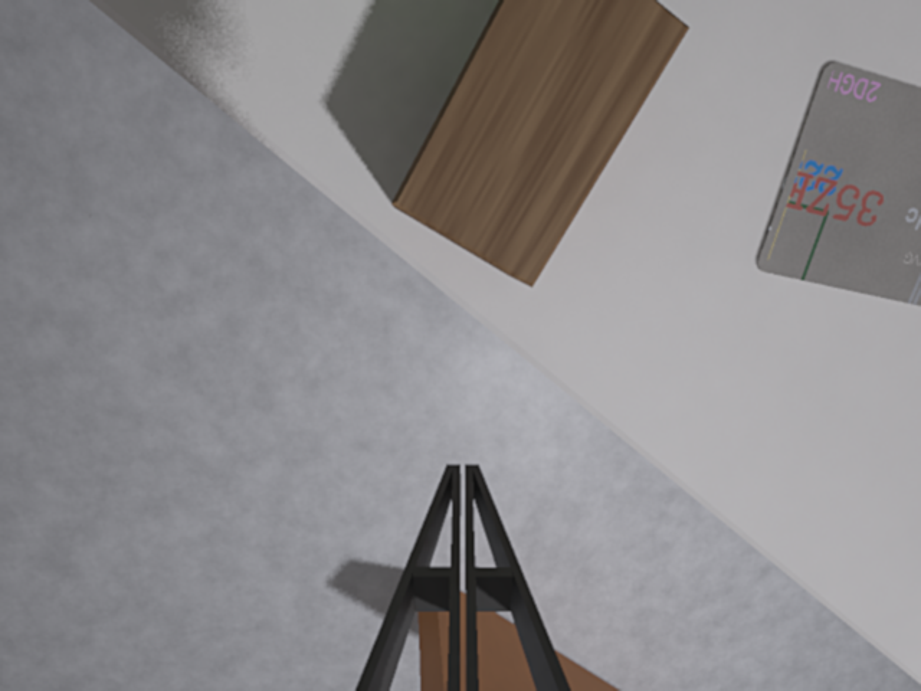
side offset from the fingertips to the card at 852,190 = right by 107 millimeters
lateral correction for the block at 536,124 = right
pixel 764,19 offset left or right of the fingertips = right by 75 millimeters
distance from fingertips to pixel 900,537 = 169 millimeters
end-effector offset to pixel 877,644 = right by 156 millimeters, down by 110 millimeters, forward by 24 millimeters
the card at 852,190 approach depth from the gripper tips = 59 millimeters
